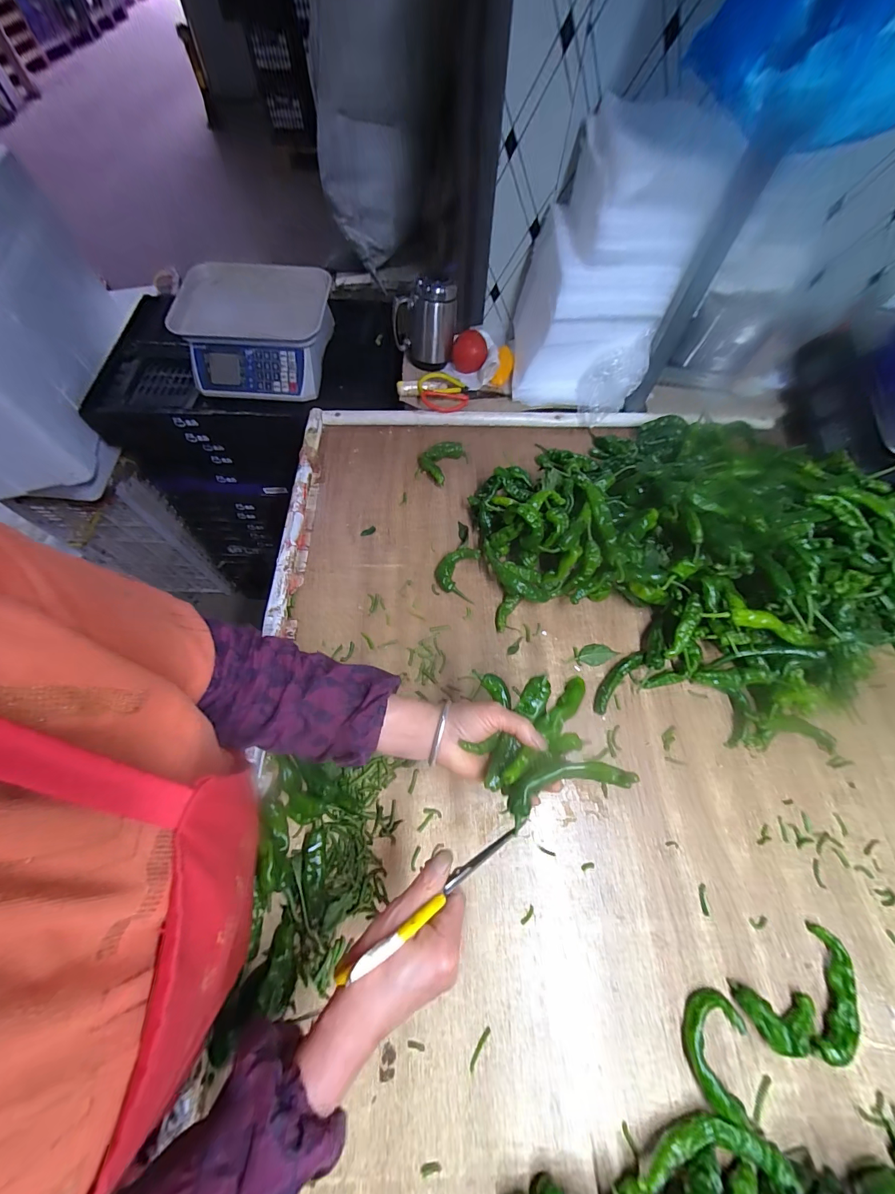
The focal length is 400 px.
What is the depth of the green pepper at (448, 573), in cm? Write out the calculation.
Opposite edges: (460, 545), (448, 593)
Real span ≈ 7.5 cm
Span in pixels = √((460 - 448)² + (593 - 545)²) = 49 px
Distance = focal length · real span / span in pixels = 400 · 7.5 / 49 = 61.2 cm
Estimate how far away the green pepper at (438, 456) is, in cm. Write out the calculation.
Opposite edges: (459, 442), (431, 481)
Real span ≈ 8.3 cm
Span in pixels = √((459 - 431)² + (481 - 442)²) = 48 px
Distance = focal length · real span / span in pixels = 400 · 8.3 / 48 = 69.2 cm
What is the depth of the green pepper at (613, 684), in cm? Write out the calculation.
Opposite edges: (639, 651), (593, 710)
Real span ≈ 10.1 cm
Span in pixels = √((639 - 593)² + (710 - 651)²) = 75 px
Distance = focal length · real span / span in pixels = 400 · 10.1 / 75 = 53.9 cm
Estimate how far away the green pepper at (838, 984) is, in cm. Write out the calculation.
Opposite edges: (827, 930), (834, 1066)
Real span ≈ 13.8 cm
Span in pixels = √((834 - 827)² + (1066 - 930)²) = 136 px
Distance = focal length · real span / span in pixels = 400 · 13.8 / 136 = 40.6 cm
